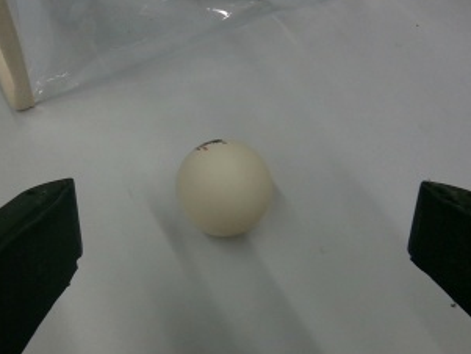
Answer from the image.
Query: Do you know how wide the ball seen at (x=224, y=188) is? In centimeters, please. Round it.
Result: approx. 4 cm
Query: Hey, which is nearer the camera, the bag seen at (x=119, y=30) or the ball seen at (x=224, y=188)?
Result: the ball
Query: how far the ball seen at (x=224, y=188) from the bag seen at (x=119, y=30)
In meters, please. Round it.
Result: approx. 0.14 m
